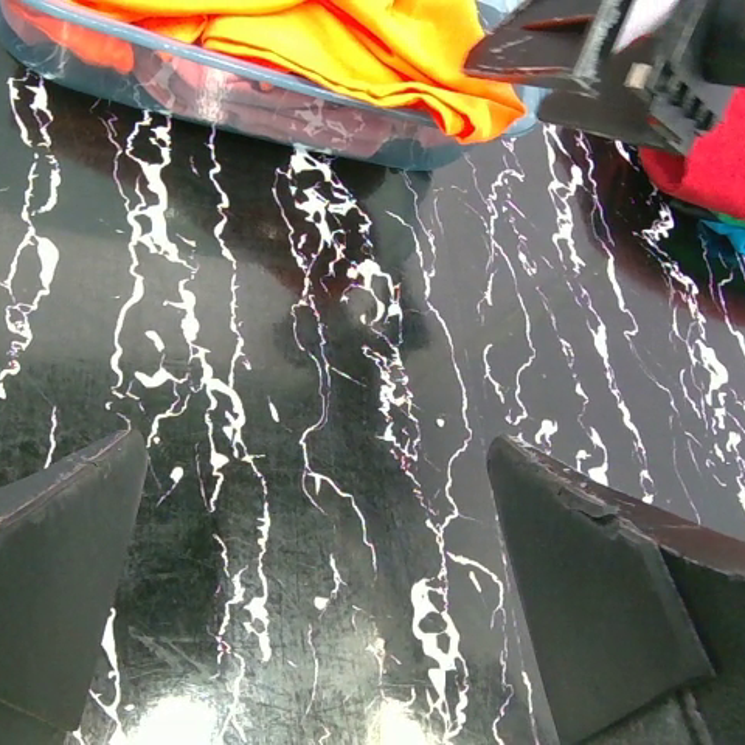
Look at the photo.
<question>Suppose a robot must pull the translucent blue-grey plastic tub located at (185, 81), not push it, so it ends up further off-centre in the image. Which side of the translucent blue-grey plastic tub located at (185, 81) should the gripper hold, right or left?</question>
<answer>left</answer>
<question>If a printed copy of the photo were rotated by 180 degrees twice, where would the translucent blue-grey plastic tub located at (185, 81) be, right or left?</question>
<answer>left</answer>
